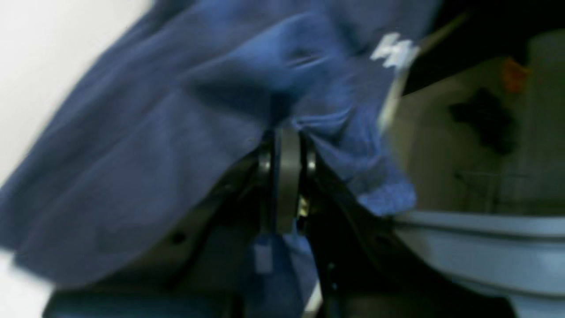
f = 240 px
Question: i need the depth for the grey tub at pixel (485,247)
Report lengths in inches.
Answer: Close to 5.8 inches.

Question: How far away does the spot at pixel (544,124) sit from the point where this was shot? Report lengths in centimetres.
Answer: Approximately 161.5 centimetres.

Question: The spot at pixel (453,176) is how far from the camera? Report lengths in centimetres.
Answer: 152.7 centimetres or so.

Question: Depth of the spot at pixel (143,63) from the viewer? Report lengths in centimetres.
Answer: That's 15.6 centimetres.

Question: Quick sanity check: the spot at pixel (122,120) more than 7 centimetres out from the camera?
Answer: yep

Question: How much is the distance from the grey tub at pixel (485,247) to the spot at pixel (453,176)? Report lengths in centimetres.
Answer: That's roughly 167.1 centimetres.

